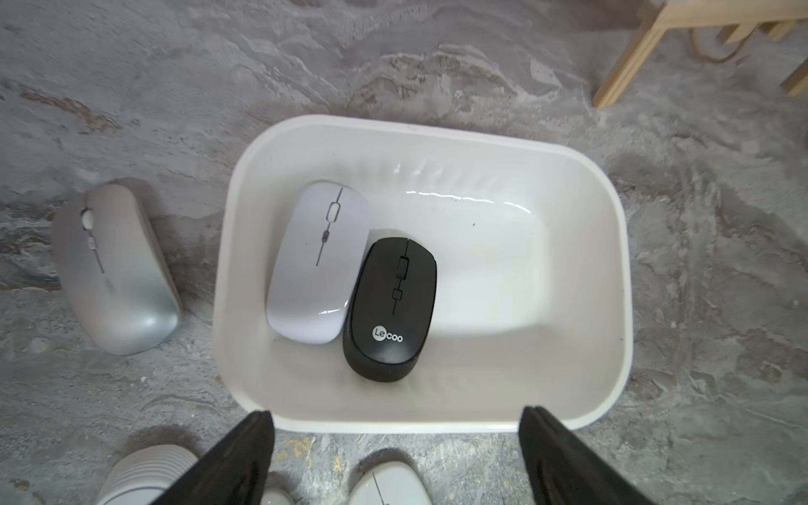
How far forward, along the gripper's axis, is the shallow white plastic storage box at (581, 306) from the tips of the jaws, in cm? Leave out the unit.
10.6
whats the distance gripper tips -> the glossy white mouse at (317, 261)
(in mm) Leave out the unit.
119
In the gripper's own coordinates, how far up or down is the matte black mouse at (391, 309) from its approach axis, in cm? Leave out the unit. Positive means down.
+2.7
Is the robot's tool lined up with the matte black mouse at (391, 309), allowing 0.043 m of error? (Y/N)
Y.
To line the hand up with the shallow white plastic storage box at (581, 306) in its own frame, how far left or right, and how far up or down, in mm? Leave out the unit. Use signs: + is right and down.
+134, +34
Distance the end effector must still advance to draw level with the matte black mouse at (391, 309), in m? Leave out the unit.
0.093
